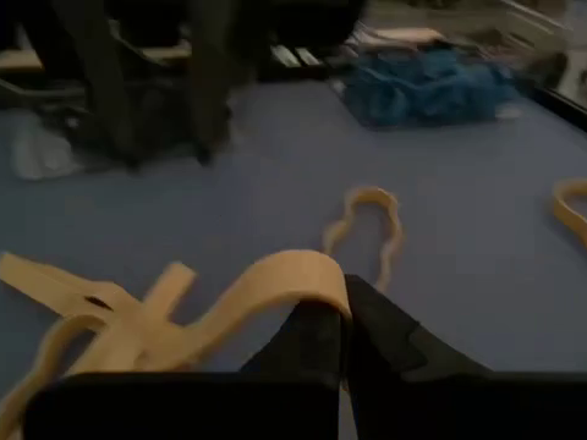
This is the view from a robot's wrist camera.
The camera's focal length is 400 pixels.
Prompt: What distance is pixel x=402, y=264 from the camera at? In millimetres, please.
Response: 306 mm.

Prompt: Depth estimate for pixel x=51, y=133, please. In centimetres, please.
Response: 41.4 cm.

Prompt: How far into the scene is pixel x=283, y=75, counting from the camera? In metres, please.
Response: 0.559 m.

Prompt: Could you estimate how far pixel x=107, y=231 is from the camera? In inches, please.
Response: 12.6 in.

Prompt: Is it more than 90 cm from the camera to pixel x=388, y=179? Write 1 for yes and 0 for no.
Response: 0

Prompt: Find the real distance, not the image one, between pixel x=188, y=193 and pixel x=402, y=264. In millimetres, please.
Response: 195 mm.

